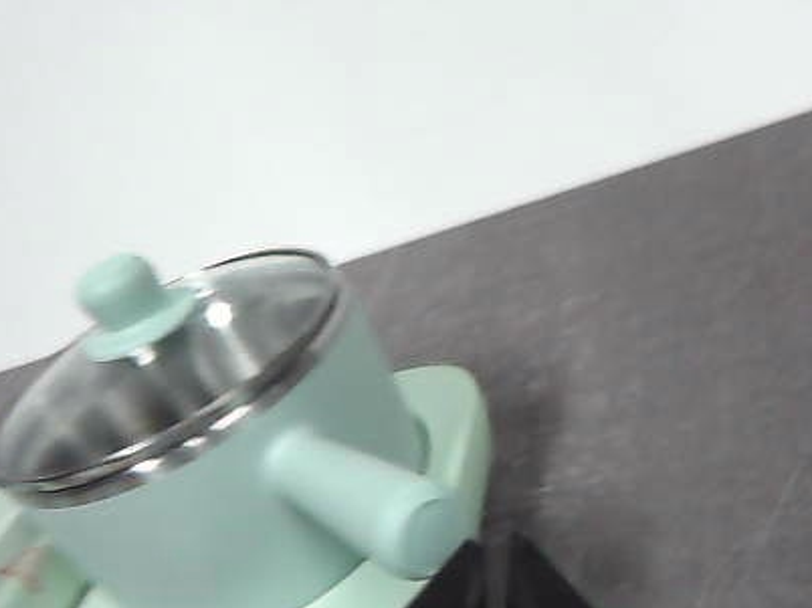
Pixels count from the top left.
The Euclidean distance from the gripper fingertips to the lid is 10.9 inches.
